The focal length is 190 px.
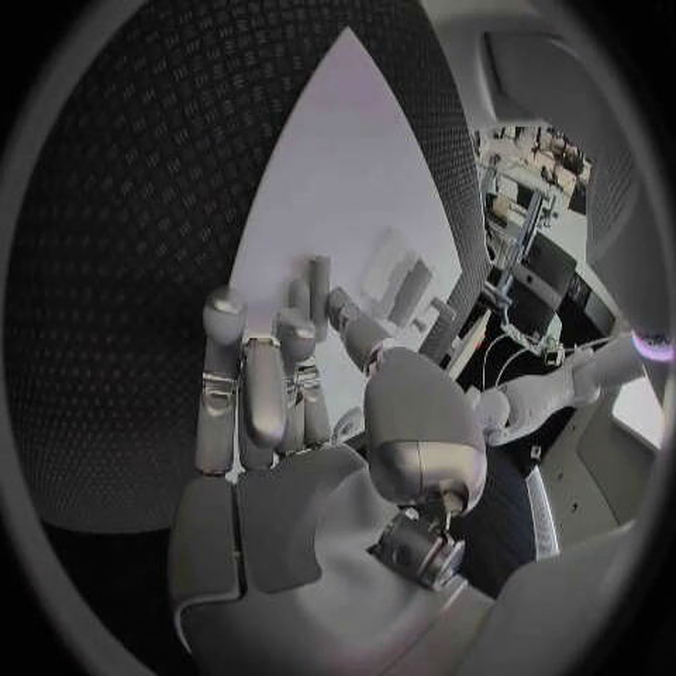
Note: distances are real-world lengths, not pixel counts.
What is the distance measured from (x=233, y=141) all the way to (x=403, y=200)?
0.14m

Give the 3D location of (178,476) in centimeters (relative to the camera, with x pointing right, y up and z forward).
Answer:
(-18.3, -13.2, 15.7)

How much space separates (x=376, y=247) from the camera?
156 mm

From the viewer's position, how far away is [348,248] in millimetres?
140

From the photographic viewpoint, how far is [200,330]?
0.11 m

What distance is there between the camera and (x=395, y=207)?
0.14 metres

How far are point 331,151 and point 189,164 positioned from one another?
80 mm

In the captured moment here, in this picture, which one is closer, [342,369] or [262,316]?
[262,316]

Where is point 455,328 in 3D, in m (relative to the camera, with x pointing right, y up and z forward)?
(0.394, 0.021, 0.537)

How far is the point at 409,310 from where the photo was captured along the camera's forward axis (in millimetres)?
187

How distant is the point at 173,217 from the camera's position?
70 mm

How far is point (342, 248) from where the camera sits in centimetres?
13.7

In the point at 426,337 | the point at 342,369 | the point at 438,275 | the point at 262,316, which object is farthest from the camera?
the point at 426,337

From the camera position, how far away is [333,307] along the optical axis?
13.7 centimetres

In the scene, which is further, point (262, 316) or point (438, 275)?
point (438, 275)

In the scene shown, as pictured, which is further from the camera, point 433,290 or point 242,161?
point 433,290

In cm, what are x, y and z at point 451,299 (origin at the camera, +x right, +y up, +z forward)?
(26.2, 6.7, 37.1)

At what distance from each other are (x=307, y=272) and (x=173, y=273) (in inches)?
3.41

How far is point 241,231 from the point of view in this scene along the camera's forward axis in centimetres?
9.6

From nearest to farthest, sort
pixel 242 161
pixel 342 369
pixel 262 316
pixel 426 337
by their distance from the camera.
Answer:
1. pixel 242 161
2. pixel 262 316
3. pixel 342 369
4. pixel 426 337

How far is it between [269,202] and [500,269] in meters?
2.25

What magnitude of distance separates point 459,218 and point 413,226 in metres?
0.14

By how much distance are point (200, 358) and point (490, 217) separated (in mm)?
1511
